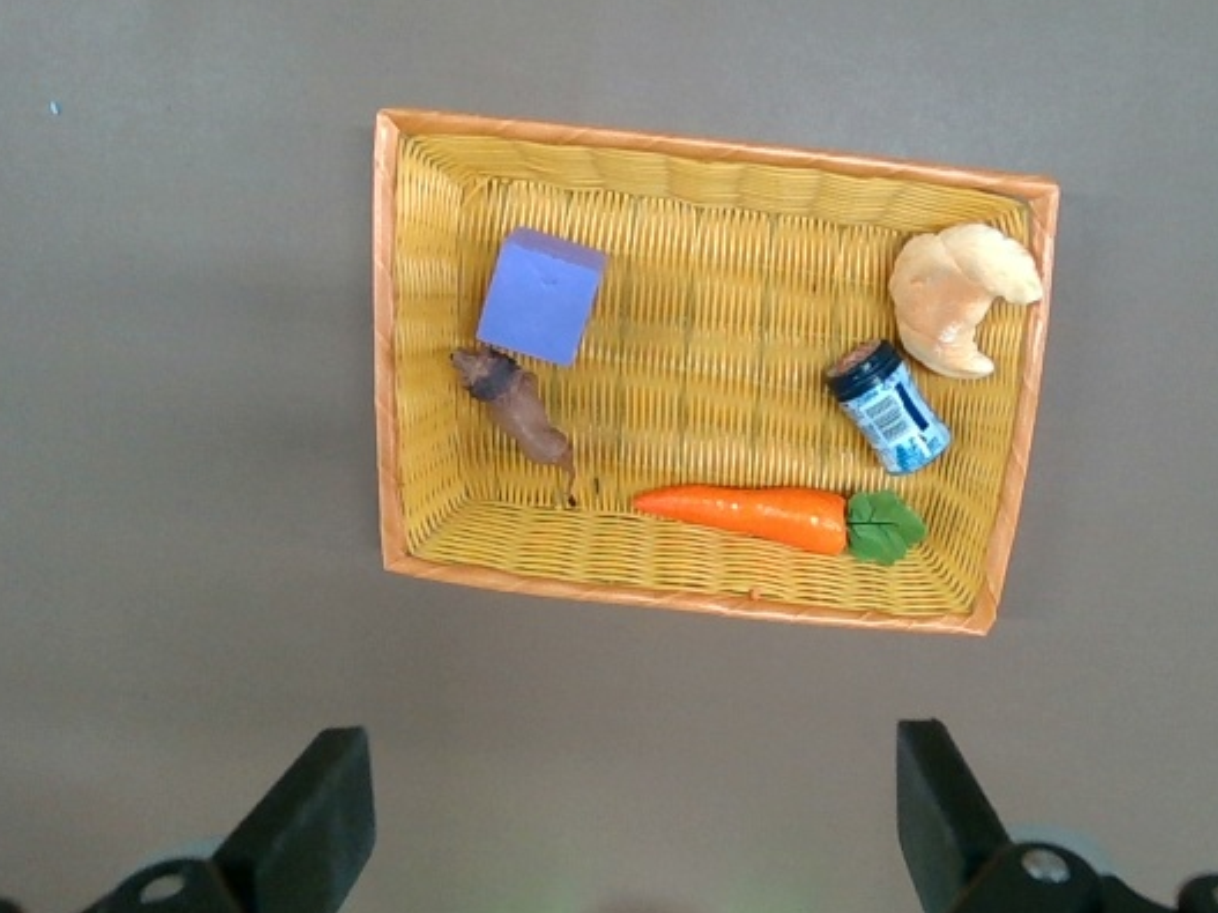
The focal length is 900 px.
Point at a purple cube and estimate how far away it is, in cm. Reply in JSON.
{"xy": [544, 285], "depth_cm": 52.1}
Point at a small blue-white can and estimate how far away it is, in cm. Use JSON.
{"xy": [872, 384], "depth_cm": 55.3}
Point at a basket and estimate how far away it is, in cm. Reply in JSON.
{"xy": [749, 250], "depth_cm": 57.6}
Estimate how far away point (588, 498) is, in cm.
61.0
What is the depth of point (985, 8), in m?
0.545
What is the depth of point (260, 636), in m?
0.640
